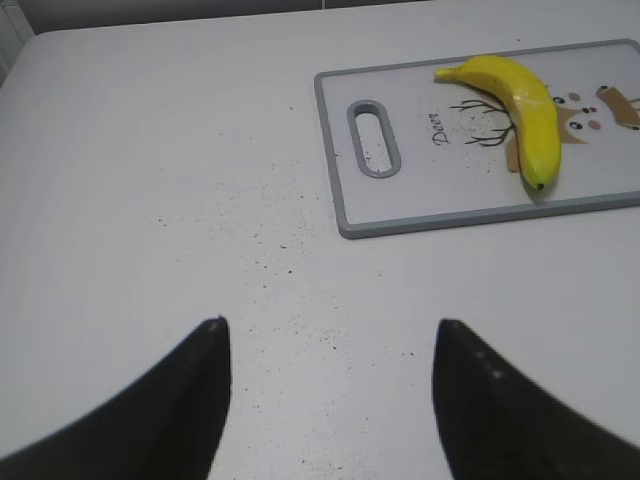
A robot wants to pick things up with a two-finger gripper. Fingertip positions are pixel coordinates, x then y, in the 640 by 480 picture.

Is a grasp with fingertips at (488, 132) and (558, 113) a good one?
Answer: Yes

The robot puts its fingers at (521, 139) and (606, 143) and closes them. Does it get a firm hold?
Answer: No

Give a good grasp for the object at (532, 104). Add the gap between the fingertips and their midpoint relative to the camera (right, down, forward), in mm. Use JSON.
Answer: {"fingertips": [[483, 120], [565, 123]], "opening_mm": 75, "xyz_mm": [192, -99, 474]}

